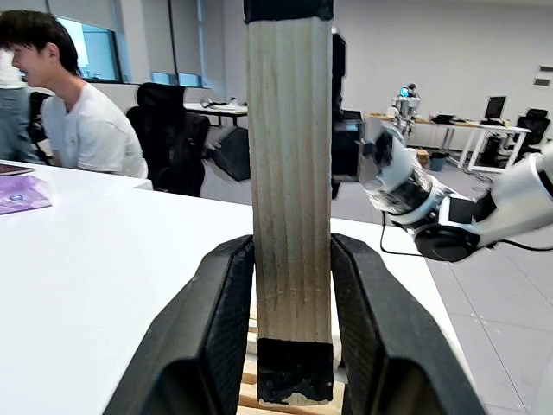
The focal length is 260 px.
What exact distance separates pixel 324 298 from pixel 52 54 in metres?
1.204

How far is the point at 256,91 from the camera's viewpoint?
0.283ft

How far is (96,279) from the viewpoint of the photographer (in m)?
0.406

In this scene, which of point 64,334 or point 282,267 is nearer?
point 282,267

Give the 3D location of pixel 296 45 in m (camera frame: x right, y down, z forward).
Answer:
(0.004, -0.057, 0.084)

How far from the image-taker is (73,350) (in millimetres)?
302

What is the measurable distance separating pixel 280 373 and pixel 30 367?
342mm

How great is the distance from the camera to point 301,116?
8.5cm

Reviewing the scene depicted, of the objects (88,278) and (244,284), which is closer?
(244,284)

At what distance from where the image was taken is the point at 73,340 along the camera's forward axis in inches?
12.31

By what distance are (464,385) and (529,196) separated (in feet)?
1.025

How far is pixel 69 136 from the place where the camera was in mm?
911

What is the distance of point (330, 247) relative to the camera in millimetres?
93

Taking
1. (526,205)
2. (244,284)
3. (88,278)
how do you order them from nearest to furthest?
1. (244,284)
2. (526,205)
3. (88,278)

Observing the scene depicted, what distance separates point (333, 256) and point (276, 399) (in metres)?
0.060

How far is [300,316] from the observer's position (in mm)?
97

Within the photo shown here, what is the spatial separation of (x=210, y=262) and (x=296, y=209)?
34 mm

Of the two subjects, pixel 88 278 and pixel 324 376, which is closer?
pixel 324 376

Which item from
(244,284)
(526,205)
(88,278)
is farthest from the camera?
(88,278)

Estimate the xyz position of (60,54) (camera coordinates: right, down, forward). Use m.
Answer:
(-0.731, -0.552, 0.846)

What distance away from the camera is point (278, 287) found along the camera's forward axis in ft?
0.313

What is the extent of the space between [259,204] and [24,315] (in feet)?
1.409

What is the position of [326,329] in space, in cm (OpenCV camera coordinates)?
(1.6, 4.0, 9.7)
